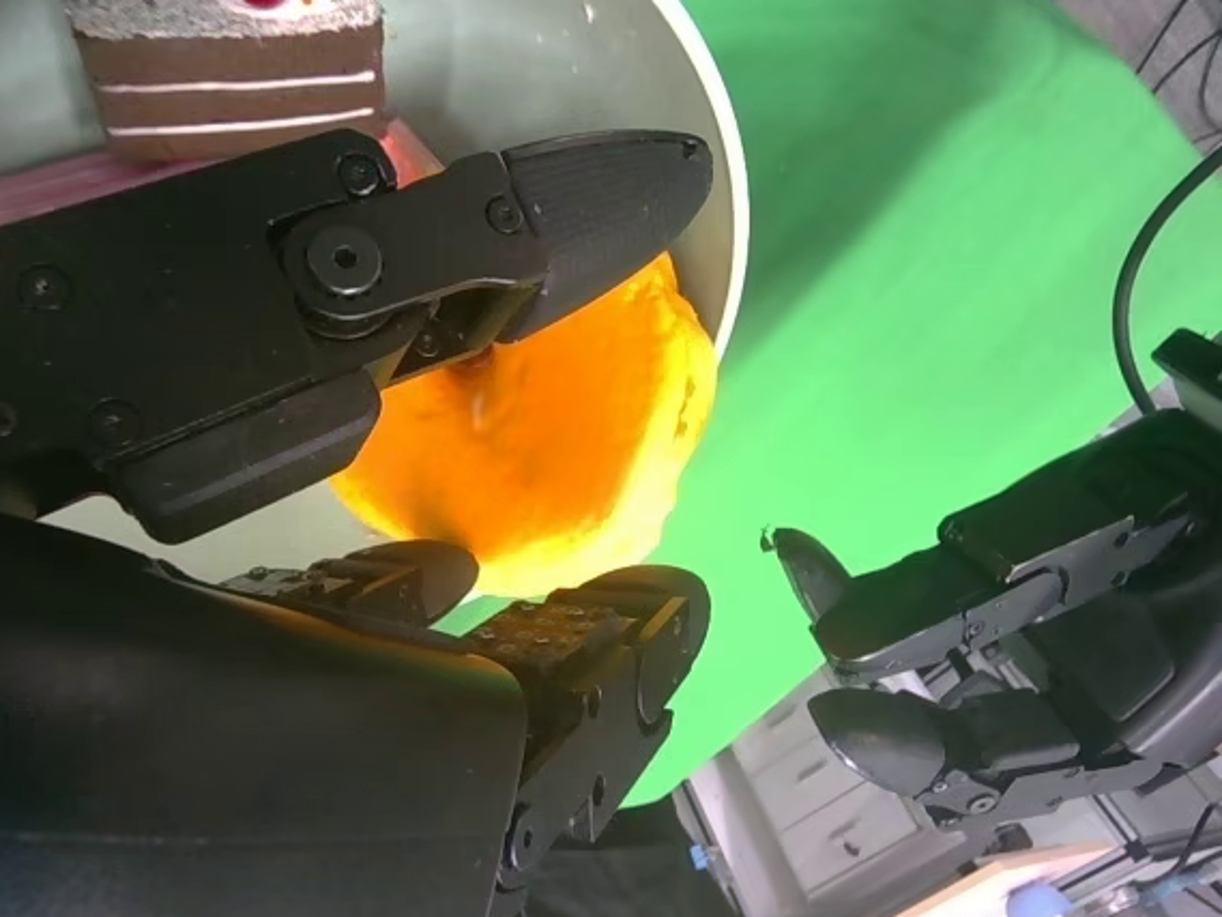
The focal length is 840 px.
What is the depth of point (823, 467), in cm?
44.0
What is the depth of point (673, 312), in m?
0.181
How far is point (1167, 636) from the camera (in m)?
0.196
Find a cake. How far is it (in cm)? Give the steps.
Location: (235, 67)
Edge pixels: (84, 65), (381, 65)
Apparent size = 381 - 84 = 297 px
Real size ~ 5.9 cm
Distance = focal length * real size / apparent size = 840 * 5.9 / 297 = 16.7 cm
